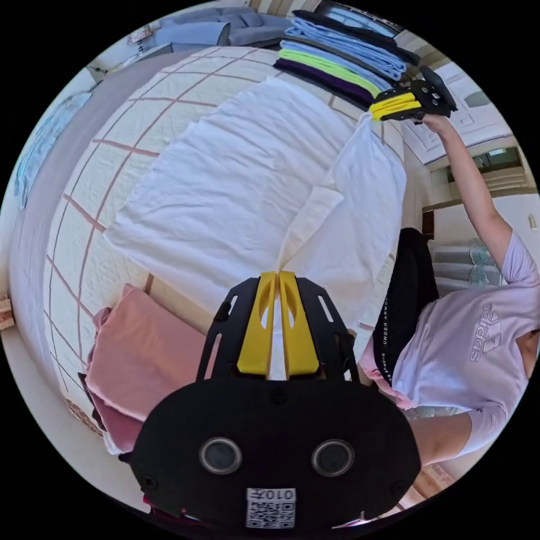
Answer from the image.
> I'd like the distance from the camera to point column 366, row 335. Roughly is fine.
29 cm.
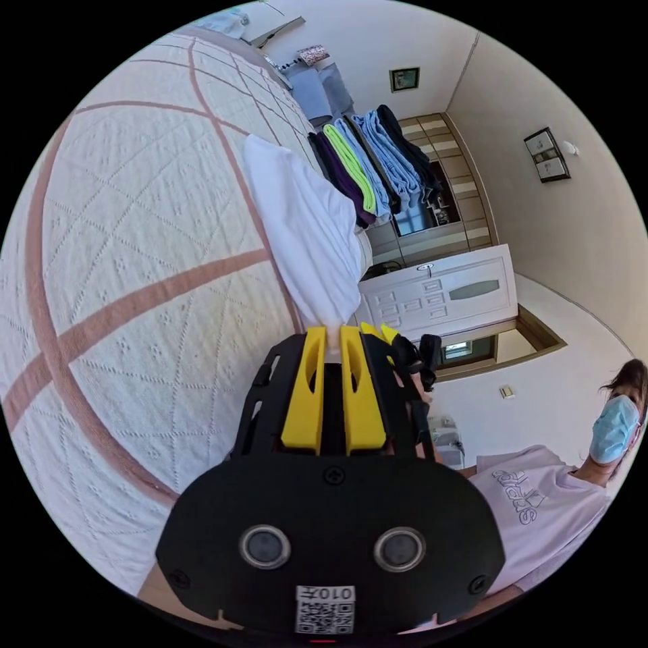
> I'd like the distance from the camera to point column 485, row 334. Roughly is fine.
168 cm.
